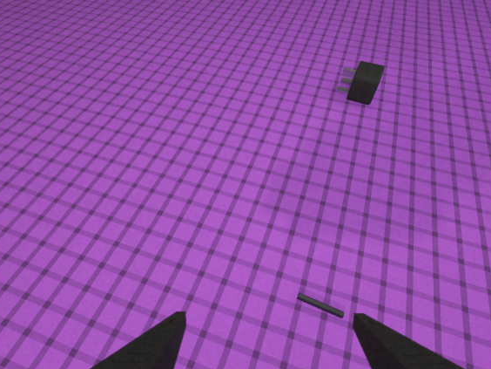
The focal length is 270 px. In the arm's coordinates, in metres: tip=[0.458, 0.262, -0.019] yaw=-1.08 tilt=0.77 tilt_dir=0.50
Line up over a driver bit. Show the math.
Driver bit: pixel (320, 305)
Going straight down, the gripper lands at: (263, 339)
Error right in the picture ≈ 0.044 m
Error up in the picture ≈ 0.023 m
Picture right, in the arm's axes = (cos(yaw), sin(yaw)) = (cos(-1.08), sin(-1.08)) = (0.471, -0.882)
Picture up, in the arm's axes = (-sin(yaw), cos(yaw)) = (0.882, 0.471)
Move = error right × picture right + error up × picture up = 0.044 × (0.471, -0.882) + 0.023 × (0.882, 0.471) = (0.041, -0.028) m
Goal = tip + move = (0.458, 0.262) + (0.041, -0.028) = (0.499, 0.234) m
Distance to move = √(0.041² + (-0.028)²) = 0.050 m
Lined up before the move (within 0.02 m)? 0.050 ≥ 0.02, so no
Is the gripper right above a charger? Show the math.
Charger: pixel (361, 82)
Going straight down, the gripper lands at: (263, 339)
Error right in the picture ≈ 0.120 m
Error up in the picture ≈ 0.269 m
Picture right, in the arm's axes = (cos(yaw), sin(yaw)) = (cos(-1.08), sin(-1.08)) = (0.471, -0.882)
Picture up, in the arm's axes = (-sin(yaw), cos(yaw)) = (0.882, 0.471)
Move = error right × picture right + error up × picture up = 0.120 × (0.471, -0.882) + 0.269 × (0.882, 0.471) = (0.294, 0.021) m
Goal = tip + move = (0.458, 0.262) + (0.294, 0.021) = (0.752, 0.283) m
Distance to move = √(0.294² + 0.021²) = 0.295 m
Lined up (within 0.02 m)? 0.295 ≥ 0.02, so no
